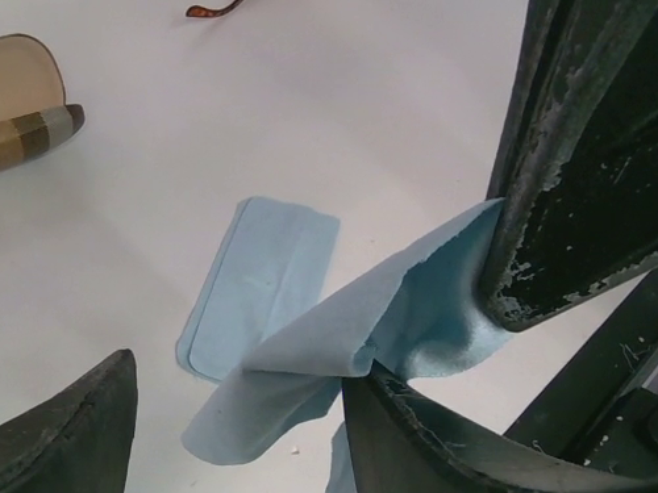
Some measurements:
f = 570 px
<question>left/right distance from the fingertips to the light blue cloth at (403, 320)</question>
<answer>It's 0.04 m right.</answer>
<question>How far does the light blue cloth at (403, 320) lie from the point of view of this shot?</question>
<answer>I'd estimate 0.12 m.</answer>
